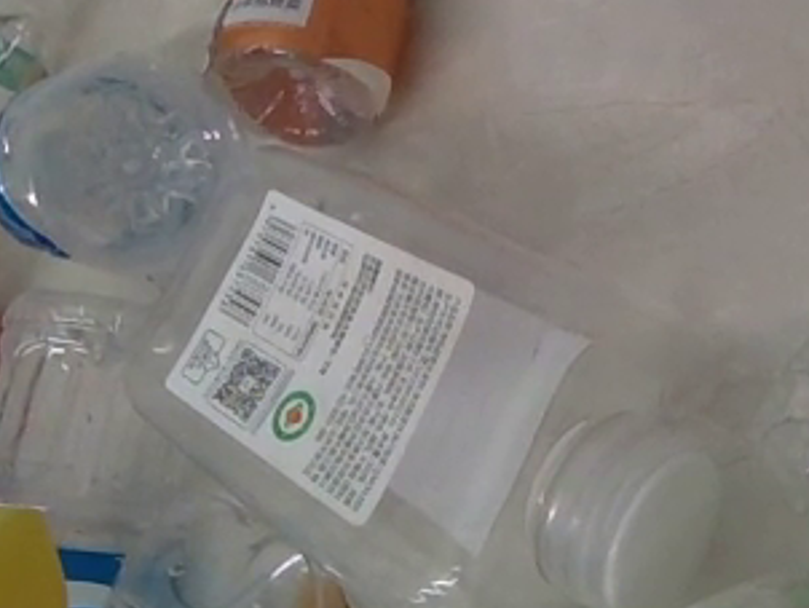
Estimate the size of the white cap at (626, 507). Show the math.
Actual span: about 3.9 cm
Edges: (577, 599), (668, 429)
Span in pixels = sqrt((668 - 577)^2 + (599 - 429)^2) = 193 px
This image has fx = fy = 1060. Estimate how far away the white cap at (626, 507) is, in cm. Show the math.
Depth = focal length * actual span / span in pixels = 1060 * 3.9 / 193 = 21.4 cm
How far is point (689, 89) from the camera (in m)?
0.296
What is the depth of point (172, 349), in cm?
28.9
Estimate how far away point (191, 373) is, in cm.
28.1
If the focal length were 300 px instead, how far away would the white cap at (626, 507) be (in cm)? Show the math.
Depth = focal length * actual span / span in pixels = 300 * 3.9 / 193 = 6.1 cm
